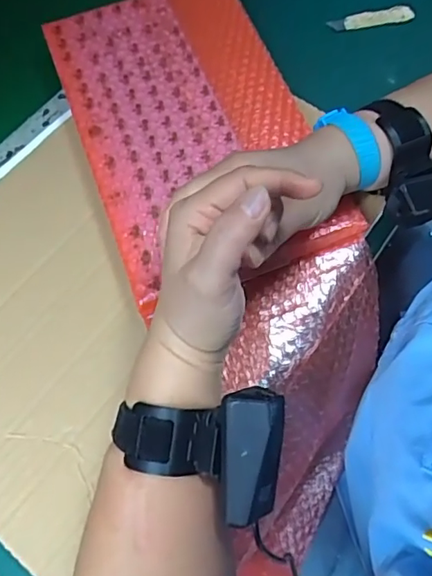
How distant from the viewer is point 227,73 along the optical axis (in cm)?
47.0

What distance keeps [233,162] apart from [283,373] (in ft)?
0.52

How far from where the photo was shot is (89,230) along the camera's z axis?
1.463 feet

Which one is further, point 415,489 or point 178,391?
point 178,391

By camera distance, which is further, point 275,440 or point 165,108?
point 165,108

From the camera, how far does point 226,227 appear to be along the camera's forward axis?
26.5 centimetres

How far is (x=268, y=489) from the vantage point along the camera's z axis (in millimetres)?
307

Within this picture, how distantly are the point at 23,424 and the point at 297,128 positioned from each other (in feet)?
1.04

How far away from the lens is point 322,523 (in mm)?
522

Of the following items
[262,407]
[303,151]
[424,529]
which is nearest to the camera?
[424,529]

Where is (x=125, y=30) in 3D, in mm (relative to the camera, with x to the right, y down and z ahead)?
(-88, -249, 502)

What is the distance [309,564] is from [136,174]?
0.39 m

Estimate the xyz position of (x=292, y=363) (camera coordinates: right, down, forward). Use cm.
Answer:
(5.7, 5.5, 40.0)

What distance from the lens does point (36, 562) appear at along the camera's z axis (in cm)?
37.1

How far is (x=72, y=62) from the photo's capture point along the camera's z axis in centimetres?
48.9

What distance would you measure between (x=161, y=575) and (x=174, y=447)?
6.3cm

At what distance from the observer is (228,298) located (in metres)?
0.28

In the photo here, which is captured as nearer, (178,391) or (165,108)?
(178,391)

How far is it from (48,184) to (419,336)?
0.33 meters

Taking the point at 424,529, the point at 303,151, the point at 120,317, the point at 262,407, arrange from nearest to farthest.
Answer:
1. the point at 424,529
2. the point at 262,407
3. the point at 303,151
4. the point at 120,317

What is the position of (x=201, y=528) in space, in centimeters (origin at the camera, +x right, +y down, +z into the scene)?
(-0.7, 13.1, 31.2)

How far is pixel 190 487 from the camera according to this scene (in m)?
0.31

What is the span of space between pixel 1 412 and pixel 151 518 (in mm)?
165
